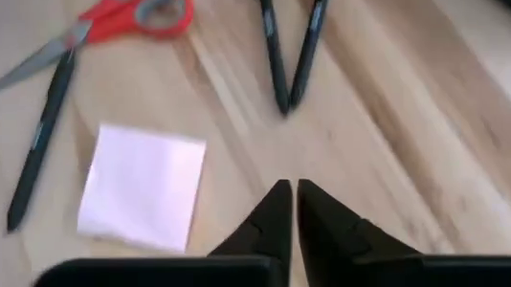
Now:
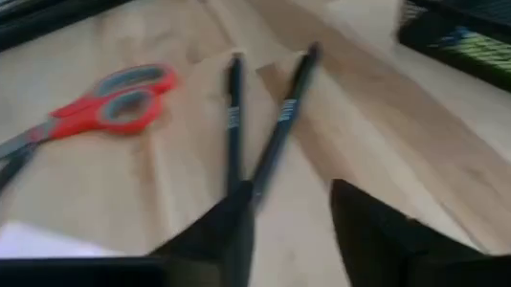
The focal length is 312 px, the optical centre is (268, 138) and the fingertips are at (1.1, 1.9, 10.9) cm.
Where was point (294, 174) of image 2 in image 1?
[325, 72]
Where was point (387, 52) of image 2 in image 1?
out of view
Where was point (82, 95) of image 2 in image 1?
out of view
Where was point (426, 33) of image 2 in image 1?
out of view
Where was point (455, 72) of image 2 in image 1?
out of view
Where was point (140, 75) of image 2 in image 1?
out of view
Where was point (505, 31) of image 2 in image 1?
out of view
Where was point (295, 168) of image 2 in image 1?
[325, 67]
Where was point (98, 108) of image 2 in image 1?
[130, 12]
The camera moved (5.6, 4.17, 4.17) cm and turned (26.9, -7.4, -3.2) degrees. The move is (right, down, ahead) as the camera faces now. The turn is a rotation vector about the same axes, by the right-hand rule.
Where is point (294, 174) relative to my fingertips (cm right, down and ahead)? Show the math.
Same point in image 1: (325, 72)
Lens distortion: small
With the camera's turn undone = (325, 72) rotated by (-26.9, 7.4, 3.2) degrees = (369, 227)
Disparity in x = 369 − 294 = 75 px
Pixels from centre = 369 − 268 = 101 px
Depth = (focal length × move right − pixels from centre × move ahead) / disparity = (312 × 5.6 − 101 × 4.17) / 75 = (1747.2 − 421.17) / 75 = 1326.03 / 75 = 17.7 cm
Right of the camera = (x − centre x) × depth / focal length = (294 − 268) × 17.7 / 312 = 1.5 cm
Down from the camera = (y − centre y) × depth / focal length = (174 − 138) × 17.7 / 312 = 2.0 cm
From the fingertips = (right, down, depth) − fingertips = (1.5, 2.0, 17.7) − (1.1, 1.9, 10.9) = (0.4, 0.1, 6.8) cm
Between the fingers? no
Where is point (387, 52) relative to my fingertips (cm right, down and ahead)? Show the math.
Same point in image 1: out of view, so can't triangulate
Depth ≈ 22.4 cm
Right of the camera = (x − centre x) × depth / focal length = (387 − 268) × 22.4 / 312 = 8.5 cm
Down from the camera = (y − centre y) × depth / focal length = (52 − 138) × 22.4 / 312 = -6.2 cm
From the fingertips = (right, down, depth) − fingertips = (8.5, -6.2, 22.4) − (1.1, 1.9, 10.9) = (7.4, -8.1, 11.5) cm
Between the fingers? no
